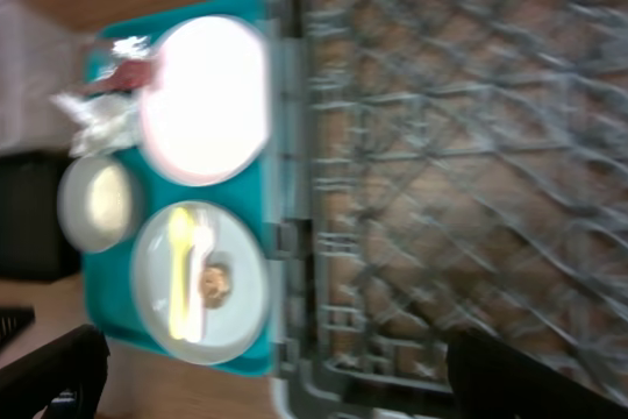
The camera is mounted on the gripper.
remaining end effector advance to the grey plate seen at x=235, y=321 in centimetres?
26.3 centimeters.
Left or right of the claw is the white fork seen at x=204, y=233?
Left.
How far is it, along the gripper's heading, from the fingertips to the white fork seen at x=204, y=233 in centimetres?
31.2 centimeters.
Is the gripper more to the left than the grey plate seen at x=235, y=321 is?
Nope.
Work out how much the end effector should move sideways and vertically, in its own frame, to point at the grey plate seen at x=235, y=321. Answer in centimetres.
Left 4.9 centimeters / down 22.4 centimeters.
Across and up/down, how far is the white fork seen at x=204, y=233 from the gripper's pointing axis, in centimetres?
Left 8.6 centimeters / down 13.6 centimeters.
